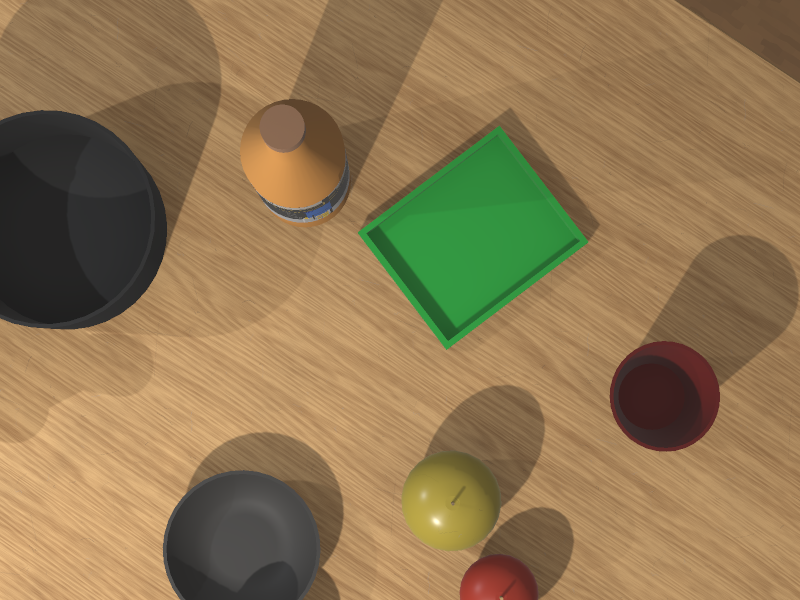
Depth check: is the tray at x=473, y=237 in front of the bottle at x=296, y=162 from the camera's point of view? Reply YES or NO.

NO

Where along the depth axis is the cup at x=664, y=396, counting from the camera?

about 5 ft

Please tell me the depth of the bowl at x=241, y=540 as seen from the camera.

about 5 ft

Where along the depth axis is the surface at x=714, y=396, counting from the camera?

about 5 ft

